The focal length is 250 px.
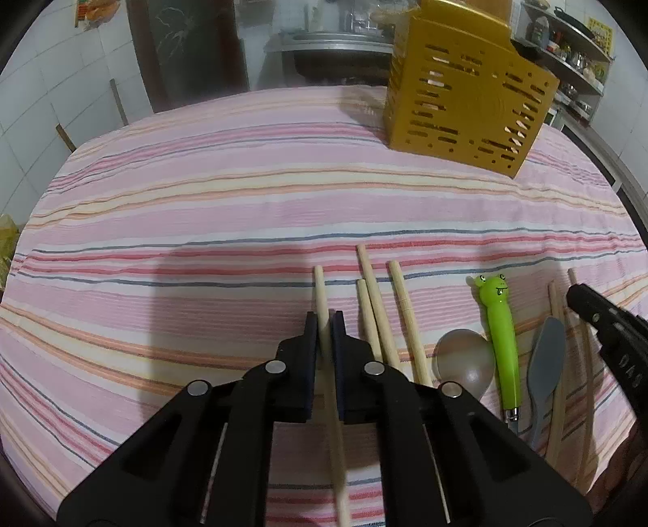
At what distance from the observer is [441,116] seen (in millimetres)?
174

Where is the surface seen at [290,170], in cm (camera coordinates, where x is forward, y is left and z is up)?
(18.5, 2.6, 6.7)

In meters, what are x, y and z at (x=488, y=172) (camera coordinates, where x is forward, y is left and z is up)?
(0.200, -0.164, 0.086)

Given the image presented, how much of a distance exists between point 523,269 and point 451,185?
9.0cm

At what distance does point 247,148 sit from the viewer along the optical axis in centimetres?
20.3

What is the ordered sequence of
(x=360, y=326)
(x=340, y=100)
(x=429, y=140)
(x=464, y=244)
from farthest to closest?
1. (x=340, y=100)
2. (x=429, y=140)
3. (x=464, y=244)
4. (x=360, y=326)

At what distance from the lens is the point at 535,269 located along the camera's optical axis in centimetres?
13.6

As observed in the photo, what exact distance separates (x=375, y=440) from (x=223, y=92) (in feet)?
5.409

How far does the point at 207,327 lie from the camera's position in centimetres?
11.9

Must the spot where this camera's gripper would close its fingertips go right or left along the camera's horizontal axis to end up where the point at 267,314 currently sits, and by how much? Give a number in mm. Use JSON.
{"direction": "left", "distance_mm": 29}

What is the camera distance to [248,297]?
13.0cm

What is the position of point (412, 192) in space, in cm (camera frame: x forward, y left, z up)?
(17.4, -6.6, 4.9)

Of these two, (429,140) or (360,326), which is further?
(429,140)

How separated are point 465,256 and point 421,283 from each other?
0.131ft

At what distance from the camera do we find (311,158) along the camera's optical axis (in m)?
0.194

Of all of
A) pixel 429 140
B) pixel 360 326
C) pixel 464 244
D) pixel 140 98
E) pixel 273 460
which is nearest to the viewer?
pixel 273 460

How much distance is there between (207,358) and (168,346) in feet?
0.085

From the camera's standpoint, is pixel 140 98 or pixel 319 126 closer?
pixel 319 126

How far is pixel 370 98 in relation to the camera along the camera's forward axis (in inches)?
10.48

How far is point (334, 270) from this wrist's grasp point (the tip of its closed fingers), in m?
0.030

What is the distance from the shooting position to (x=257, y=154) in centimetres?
19.7

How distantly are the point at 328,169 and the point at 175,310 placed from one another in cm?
14.7

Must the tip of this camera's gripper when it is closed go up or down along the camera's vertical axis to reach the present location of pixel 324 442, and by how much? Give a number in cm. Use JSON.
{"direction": "down", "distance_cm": 4.9}

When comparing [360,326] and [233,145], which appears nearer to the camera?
[360,326]

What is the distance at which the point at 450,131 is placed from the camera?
0.606 ft

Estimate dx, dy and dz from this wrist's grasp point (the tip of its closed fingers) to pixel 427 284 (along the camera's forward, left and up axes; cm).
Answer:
(0.3, -5.9, 2.0)

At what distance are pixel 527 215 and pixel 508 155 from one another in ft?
0.227
